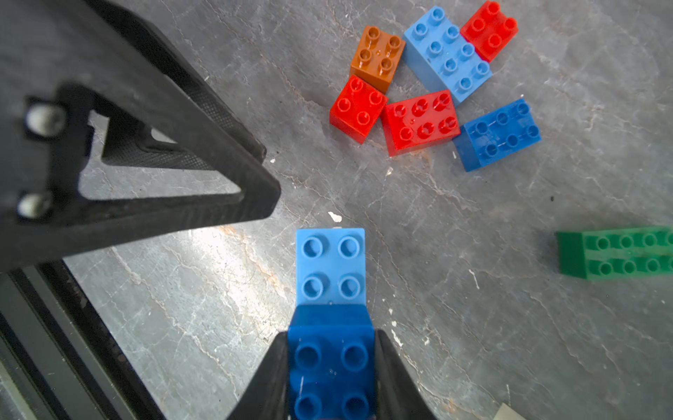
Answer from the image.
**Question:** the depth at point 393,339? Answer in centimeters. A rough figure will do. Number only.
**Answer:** 18

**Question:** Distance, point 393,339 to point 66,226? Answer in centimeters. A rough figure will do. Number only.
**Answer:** 19

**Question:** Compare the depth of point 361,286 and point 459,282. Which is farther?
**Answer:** point 459,282

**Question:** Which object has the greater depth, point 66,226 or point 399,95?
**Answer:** point 399,95

